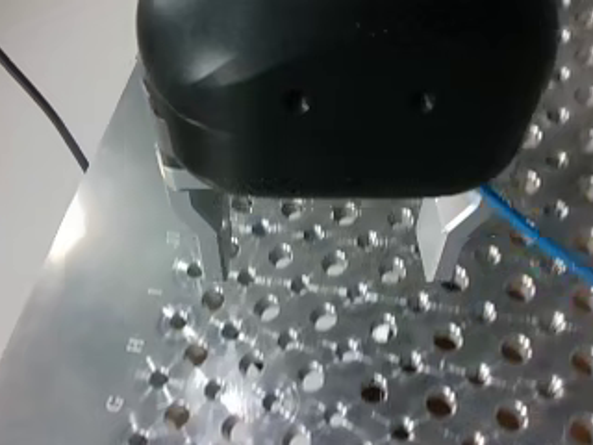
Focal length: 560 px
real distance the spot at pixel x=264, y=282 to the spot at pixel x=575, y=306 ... 10 cm
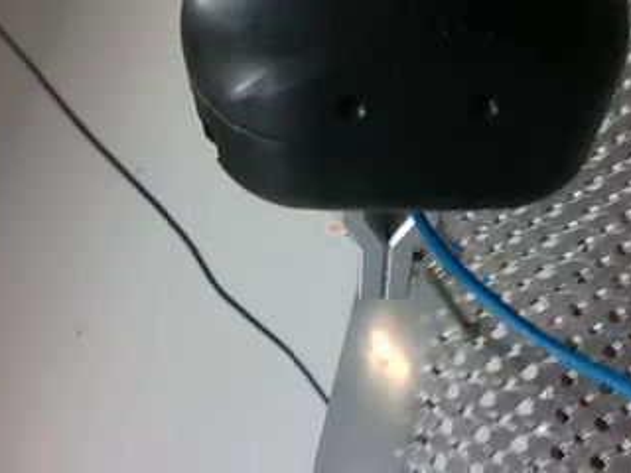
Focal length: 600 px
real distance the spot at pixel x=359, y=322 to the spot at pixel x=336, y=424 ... 6 cm
